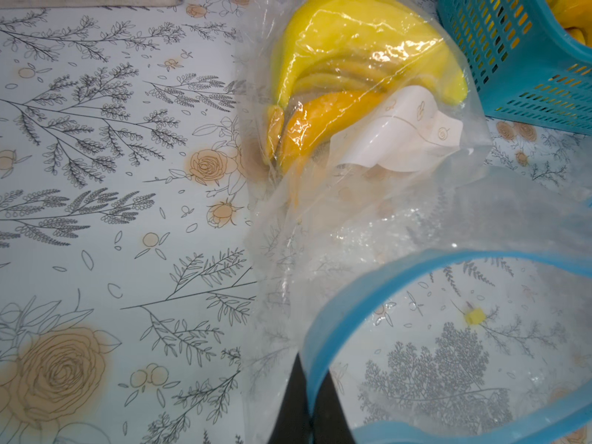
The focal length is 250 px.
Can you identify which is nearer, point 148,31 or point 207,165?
point 207,165

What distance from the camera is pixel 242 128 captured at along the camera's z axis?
216mm

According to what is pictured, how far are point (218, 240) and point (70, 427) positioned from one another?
0.379ft

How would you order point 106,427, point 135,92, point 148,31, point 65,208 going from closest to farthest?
point 106,427, point 65,208, point 135,92, point 148,31

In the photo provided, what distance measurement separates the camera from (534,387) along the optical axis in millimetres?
201

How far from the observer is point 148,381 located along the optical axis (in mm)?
146

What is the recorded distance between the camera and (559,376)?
210mm

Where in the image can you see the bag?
(351, 303)

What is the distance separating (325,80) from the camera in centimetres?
19.1

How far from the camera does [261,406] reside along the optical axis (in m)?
0.15

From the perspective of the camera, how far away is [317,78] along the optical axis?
19.0cm

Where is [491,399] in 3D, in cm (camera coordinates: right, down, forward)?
(15.4, 13.0, 19.0)

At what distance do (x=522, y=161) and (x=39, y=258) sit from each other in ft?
1.52

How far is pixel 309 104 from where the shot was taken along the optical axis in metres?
0.18

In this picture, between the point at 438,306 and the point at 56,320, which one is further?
the point at 438,306

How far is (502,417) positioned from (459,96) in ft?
0.80

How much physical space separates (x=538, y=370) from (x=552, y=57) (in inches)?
10.16

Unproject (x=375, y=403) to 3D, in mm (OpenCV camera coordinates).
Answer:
(55, 117, 170)
